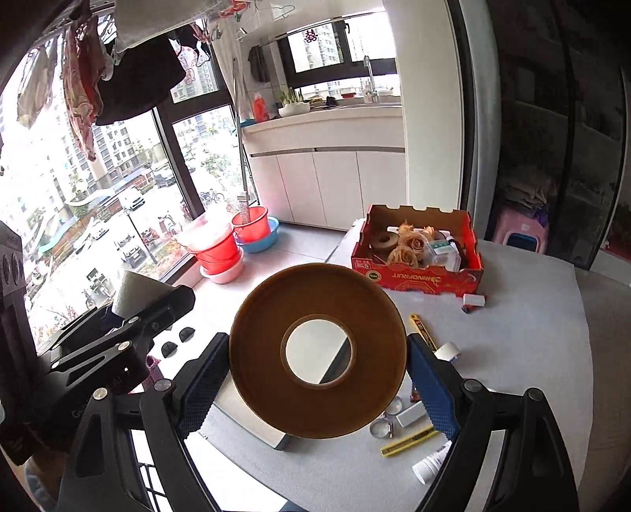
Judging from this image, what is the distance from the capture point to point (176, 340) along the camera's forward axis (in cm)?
96.8

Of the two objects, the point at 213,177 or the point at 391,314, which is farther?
the point at 213,177

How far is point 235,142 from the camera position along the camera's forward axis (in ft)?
5.412

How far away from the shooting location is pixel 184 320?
133.3cm

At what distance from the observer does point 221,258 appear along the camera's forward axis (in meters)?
1.425

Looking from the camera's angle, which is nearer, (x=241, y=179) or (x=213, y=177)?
(x=213, y=177)

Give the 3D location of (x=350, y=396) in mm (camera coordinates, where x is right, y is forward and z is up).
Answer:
(14, 99, -57)

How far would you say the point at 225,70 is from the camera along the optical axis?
3.823 feet

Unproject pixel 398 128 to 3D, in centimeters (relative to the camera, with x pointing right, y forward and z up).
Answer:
(38.7, 98.0, 67.9)

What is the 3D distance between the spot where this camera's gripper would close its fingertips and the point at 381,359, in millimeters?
40

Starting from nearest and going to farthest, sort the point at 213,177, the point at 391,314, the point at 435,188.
the point at 391,314 → the point at 435,188 → the point at 213,177

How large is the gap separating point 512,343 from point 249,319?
19.89 inches

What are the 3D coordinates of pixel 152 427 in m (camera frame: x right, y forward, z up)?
(-0.046, 0.045, -0.044)

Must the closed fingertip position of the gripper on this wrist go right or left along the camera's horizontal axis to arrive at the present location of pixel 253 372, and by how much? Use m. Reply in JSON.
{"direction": "left", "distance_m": 0.031}

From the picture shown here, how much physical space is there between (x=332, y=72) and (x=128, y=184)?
163.2 cm

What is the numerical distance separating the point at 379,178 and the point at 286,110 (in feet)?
2.278

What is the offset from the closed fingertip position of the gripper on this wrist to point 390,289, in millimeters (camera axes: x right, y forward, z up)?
(163, 409, -10)

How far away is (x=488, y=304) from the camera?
0.440 m

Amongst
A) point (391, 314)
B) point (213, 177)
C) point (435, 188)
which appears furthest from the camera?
point (213, 177)

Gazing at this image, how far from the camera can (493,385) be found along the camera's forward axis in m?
0.312

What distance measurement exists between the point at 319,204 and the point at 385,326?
154.0 cm

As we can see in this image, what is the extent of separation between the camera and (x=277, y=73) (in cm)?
146.7

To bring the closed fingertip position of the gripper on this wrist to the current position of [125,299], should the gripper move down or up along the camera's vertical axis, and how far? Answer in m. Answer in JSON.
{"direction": "up", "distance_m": 0.018}

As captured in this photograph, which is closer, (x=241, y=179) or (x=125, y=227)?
(x=125, y=227)

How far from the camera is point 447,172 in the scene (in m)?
0.894

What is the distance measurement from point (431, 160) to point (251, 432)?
1.115 m

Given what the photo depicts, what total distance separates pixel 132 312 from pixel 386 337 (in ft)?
0.460
